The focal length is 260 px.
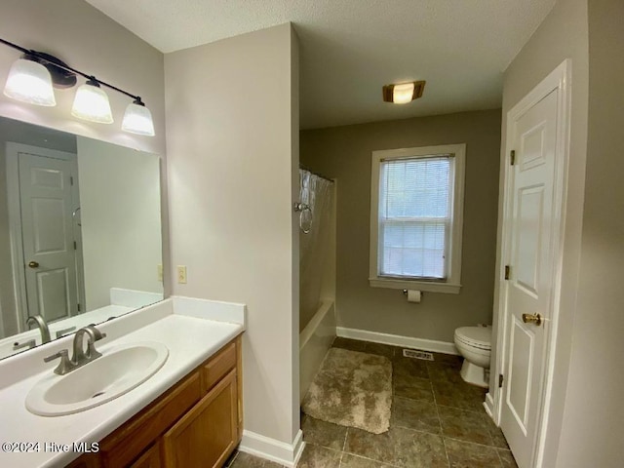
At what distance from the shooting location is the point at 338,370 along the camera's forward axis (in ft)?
7.86

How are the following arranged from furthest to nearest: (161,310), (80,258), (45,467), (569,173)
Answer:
(161,310) > (80,258) > (569,173) > (45,467)

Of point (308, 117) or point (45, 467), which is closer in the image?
point (45, 467)

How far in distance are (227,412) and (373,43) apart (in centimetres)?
227

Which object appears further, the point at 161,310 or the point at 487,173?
the point at 487,173

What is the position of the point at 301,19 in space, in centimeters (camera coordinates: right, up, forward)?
(-5, 111, 134)

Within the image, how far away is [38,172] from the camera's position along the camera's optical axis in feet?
3.69

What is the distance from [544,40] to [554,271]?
1.16m

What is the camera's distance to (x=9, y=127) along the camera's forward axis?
102 cm

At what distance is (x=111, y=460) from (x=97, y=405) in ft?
0.57

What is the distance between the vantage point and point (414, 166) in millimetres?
2689

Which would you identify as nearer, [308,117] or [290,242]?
[290,242]

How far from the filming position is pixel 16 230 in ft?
3.45

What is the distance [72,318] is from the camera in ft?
4.03

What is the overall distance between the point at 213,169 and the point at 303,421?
5.85 feet

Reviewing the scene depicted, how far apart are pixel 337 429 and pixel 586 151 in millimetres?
1985

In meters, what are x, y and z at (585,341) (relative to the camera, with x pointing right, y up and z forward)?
(1.10, -0.43, 1.04)

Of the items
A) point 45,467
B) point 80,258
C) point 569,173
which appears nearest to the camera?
point 45,467

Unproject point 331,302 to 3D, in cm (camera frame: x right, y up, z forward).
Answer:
(22, -79, 297)

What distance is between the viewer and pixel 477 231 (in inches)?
99.8

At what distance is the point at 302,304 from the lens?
2422 mm

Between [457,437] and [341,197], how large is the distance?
7.30 feet

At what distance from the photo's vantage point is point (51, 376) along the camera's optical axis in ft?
3.38
